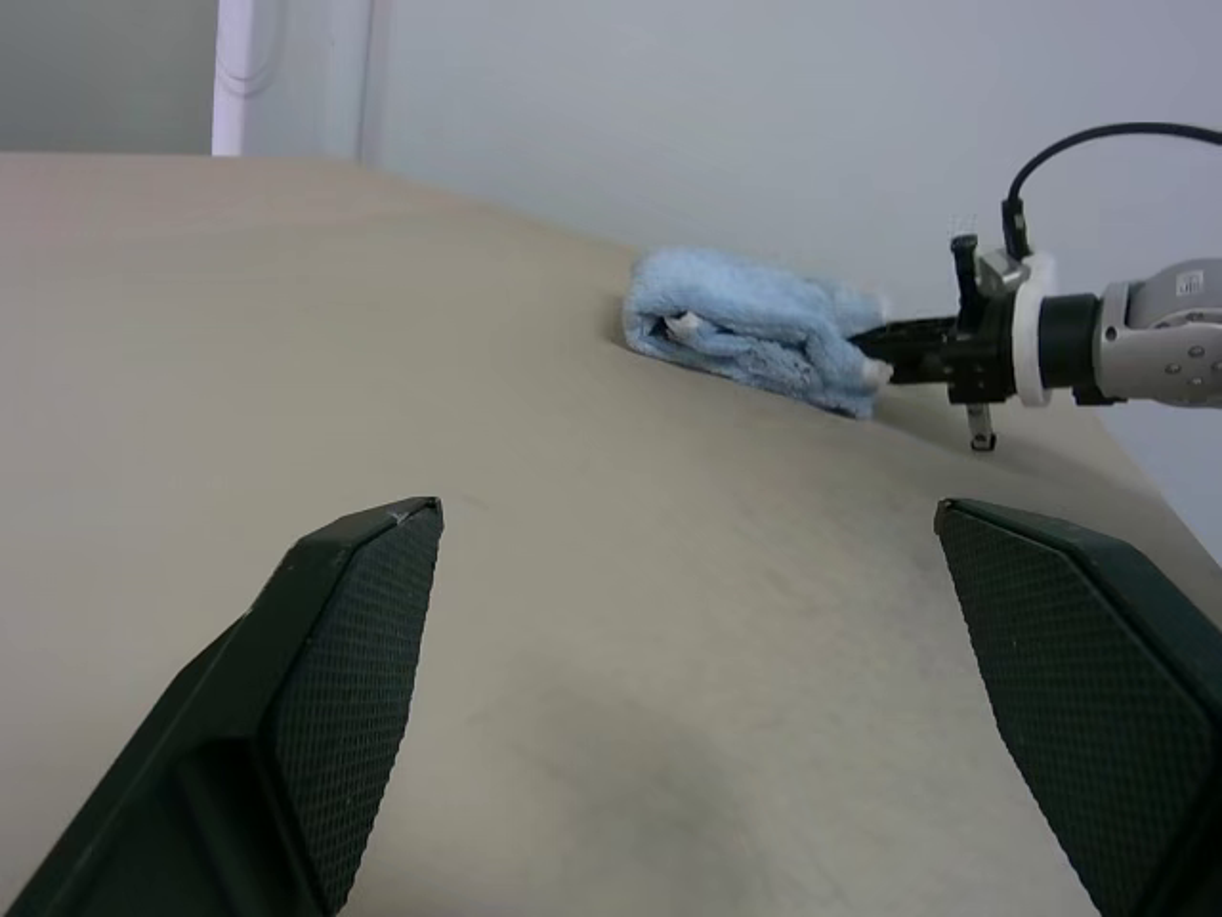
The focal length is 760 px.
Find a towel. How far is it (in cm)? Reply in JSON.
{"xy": [755, 331], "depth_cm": 41.9}
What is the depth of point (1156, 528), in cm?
35.1
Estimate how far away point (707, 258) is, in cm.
44.6
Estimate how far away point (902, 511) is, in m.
0.311
